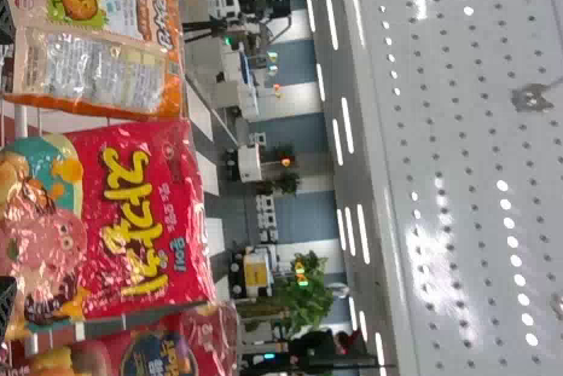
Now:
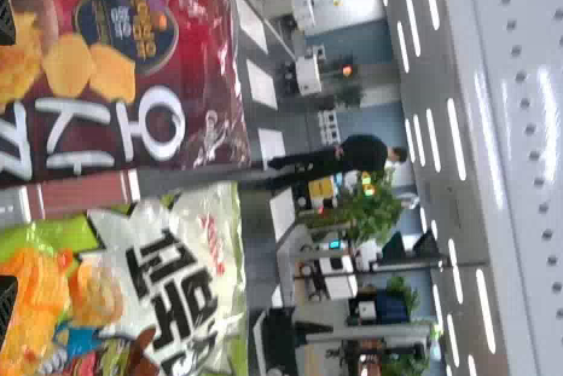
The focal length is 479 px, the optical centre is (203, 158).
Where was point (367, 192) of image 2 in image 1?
[301, 283]
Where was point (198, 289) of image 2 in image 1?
out of view
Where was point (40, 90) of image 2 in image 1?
out of view
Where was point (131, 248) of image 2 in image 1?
out of view
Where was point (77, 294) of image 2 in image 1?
out of view
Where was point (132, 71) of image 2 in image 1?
out of view
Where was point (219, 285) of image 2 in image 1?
out of view
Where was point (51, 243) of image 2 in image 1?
out of view
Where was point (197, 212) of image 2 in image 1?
out of view
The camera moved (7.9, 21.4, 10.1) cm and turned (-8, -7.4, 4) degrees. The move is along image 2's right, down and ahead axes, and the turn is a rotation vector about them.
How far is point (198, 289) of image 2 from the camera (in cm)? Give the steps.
In image 1: out of view, so can't triangulate
Depth ≈ 33.1 cm
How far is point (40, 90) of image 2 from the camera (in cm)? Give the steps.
In image 1: out of view, so can't triangulate
Depth ≈ 30.2 cm
